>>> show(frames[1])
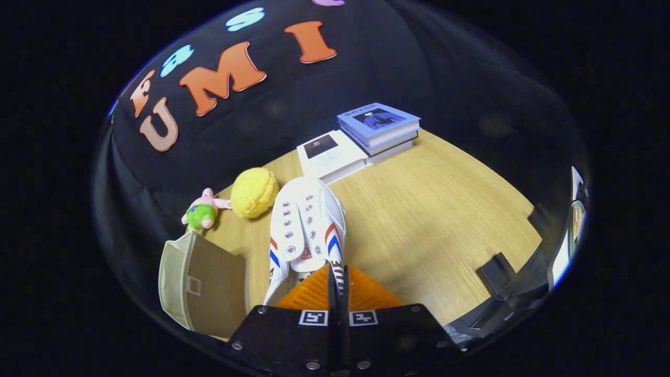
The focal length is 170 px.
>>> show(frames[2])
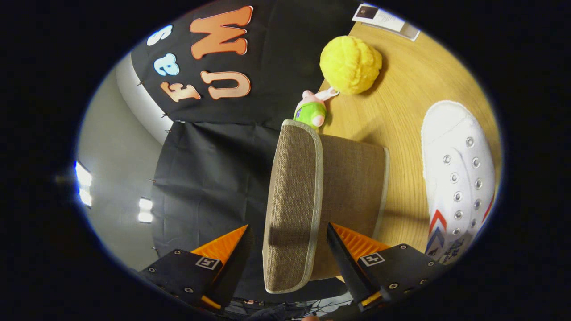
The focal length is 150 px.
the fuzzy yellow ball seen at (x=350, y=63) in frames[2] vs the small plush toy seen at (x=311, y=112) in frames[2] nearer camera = The fuzzy yellow ball.
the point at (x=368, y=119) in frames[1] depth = 43.4 cm.
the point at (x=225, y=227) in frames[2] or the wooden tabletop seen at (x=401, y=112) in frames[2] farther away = The point at (x=225, y=227) in frames[2].
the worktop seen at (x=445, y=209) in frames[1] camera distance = 27.1 cm.
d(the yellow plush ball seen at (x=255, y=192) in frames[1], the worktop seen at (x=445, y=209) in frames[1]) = 42.2 cm.
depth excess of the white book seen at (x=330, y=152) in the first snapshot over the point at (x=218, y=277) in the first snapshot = 27.0 cm.
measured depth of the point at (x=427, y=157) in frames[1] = 37.9 cm.
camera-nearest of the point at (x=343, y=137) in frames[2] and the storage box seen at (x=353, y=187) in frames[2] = The storage box seen at (x=353, y=187) in frames[2].
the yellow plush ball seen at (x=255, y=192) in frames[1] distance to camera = 39.1 cm.
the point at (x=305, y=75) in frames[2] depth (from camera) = 59.9 cm.
